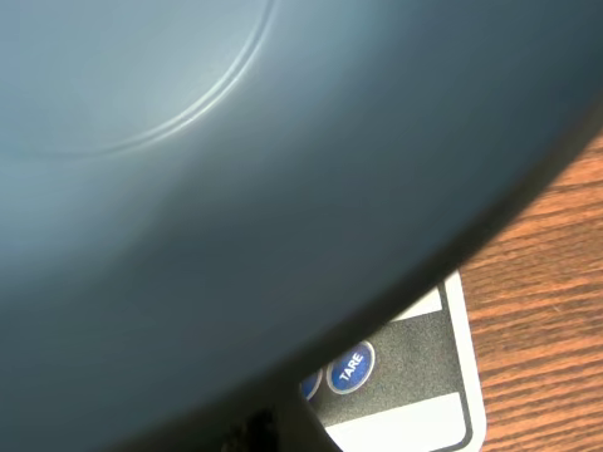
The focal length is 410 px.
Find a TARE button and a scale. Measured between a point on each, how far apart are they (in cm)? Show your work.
TARE button: at (348, 368), depth: about 10.7 cm
Scale: at (431, 389), depth: about 10.9 cm
Offset in the image plane: about 2.4 cm
Depth offset = 10.9 - 10.7 = 0.2 cm
Distance = sqrt(offset in the image plane^2 + depth offset^2) = sqrt(2.4^2 + 0.2^2) = 2.4 cm
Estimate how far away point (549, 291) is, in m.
0.129
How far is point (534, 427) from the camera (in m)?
0.127
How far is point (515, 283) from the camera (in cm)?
12.9
